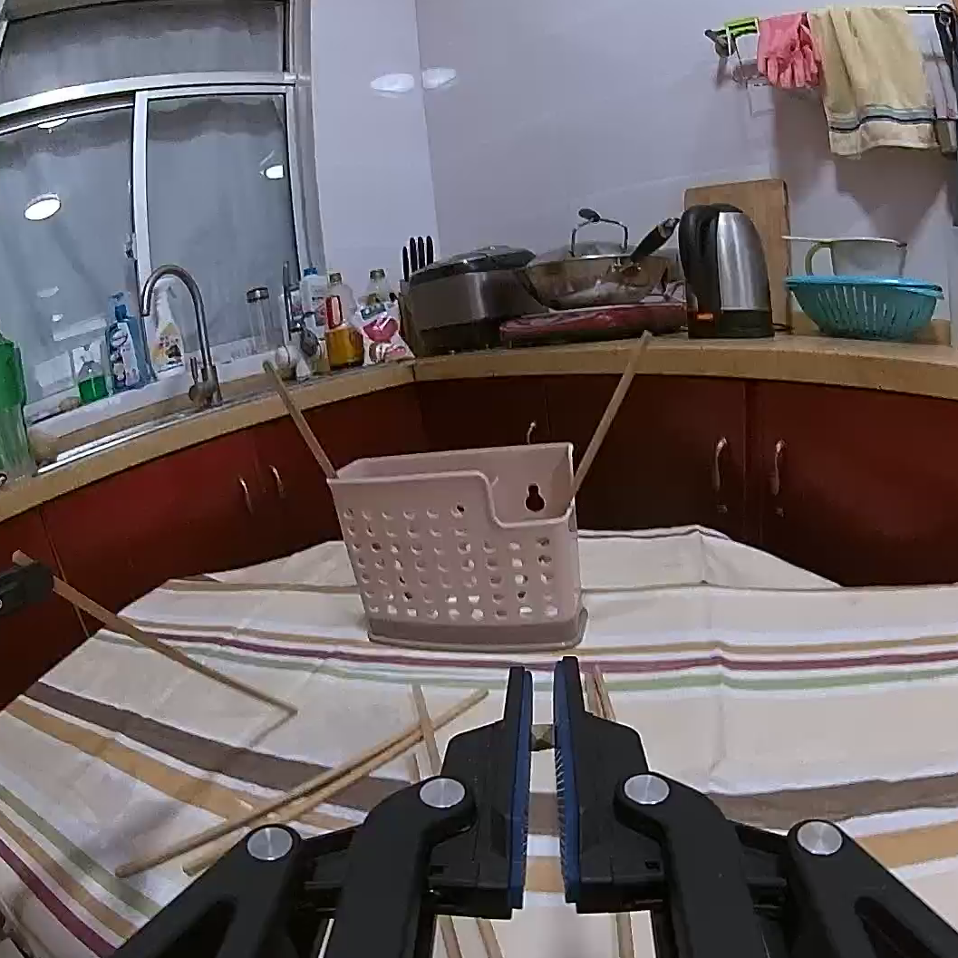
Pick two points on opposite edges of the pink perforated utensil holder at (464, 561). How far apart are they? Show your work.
Physical size ≈ 15.5 cm
Edge pixels: (449, 451), (462, 646)
Size in pixels = sqrt((462 - 449)^2 + (646 - 451)^2) = 195 px
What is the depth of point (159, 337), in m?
1.159
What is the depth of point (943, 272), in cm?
78.8
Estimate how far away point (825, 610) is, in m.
0.416
